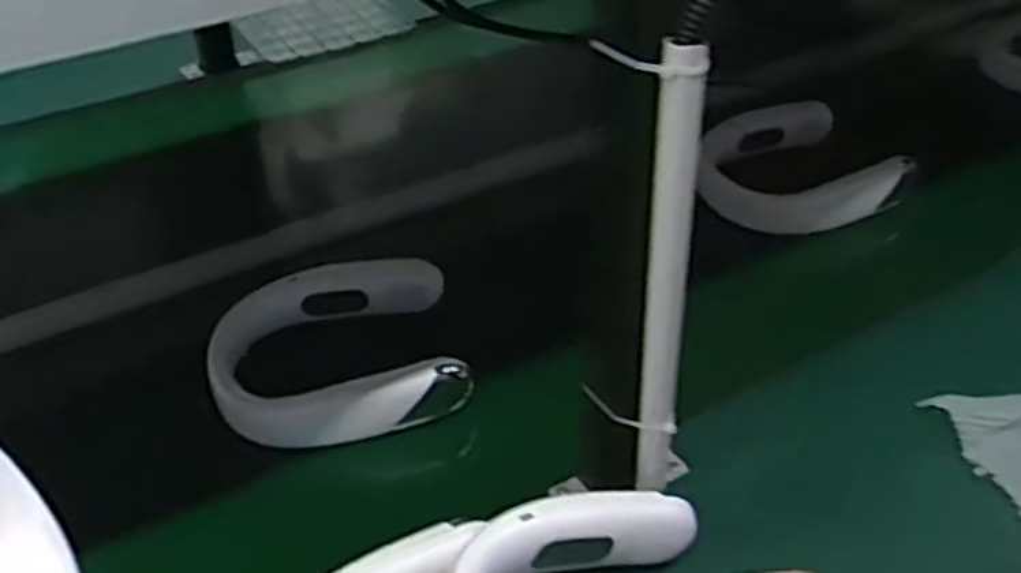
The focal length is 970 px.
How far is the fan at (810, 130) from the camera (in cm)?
105.9
